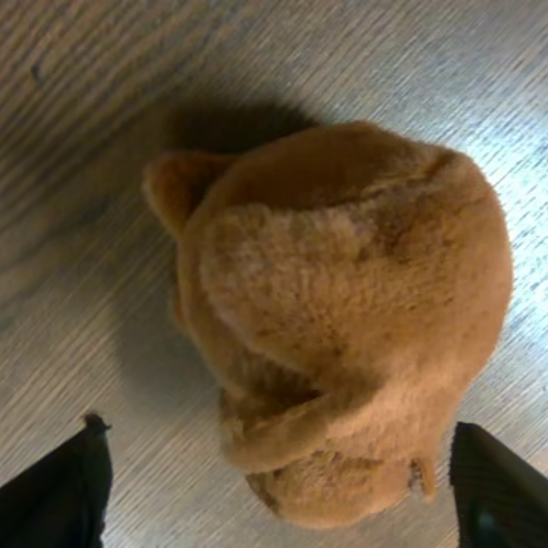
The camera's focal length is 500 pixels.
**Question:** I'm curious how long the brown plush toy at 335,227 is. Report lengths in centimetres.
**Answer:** roughly 10.3 cm

